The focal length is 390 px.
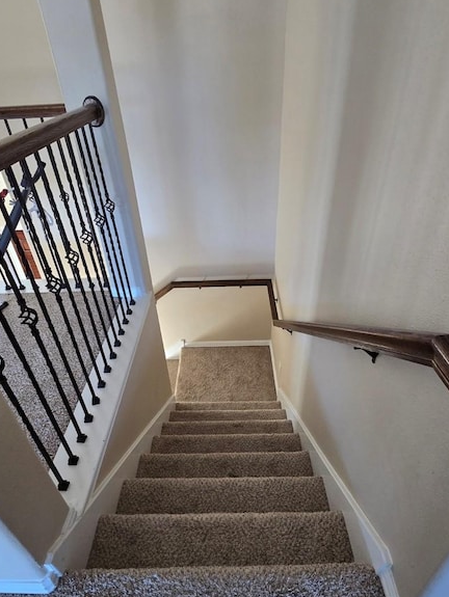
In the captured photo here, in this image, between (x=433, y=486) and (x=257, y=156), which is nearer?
(x=433, y=486)

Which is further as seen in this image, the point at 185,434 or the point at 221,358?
the point at 221,358

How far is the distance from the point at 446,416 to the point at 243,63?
3.27 meters

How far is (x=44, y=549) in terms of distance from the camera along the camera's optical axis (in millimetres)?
993

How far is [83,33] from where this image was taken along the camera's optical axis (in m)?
1.57

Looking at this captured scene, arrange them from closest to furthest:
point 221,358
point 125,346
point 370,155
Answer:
point 370,155, point 125,346, point 221,358

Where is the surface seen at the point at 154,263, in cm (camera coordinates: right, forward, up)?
(-79, 435, 39)

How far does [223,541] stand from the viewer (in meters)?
1.31

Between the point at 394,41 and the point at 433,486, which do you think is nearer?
the point at 433,486

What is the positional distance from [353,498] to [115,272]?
5.04 ft

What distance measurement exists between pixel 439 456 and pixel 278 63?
10.8ft

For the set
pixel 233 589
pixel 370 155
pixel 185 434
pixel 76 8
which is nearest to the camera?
pixel 233 589

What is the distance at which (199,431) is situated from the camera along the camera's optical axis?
2.62 meters

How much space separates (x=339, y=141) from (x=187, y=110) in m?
2.20

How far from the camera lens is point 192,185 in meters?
3.81

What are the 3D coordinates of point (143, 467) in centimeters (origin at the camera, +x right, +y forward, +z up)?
(-41, 193, -87)

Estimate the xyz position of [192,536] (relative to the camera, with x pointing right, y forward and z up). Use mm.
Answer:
(-113, 1324, -840)

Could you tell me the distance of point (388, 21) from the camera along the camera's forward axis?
1131 mm

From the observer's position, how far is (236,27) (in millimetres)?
3072

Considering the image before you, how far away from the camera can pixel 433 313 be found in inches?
32.7

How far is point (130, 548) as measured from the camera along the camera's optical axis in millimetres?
1290

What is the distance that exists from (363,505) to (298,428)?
135 centimetres

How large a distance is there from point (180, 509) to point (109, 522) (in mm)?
336
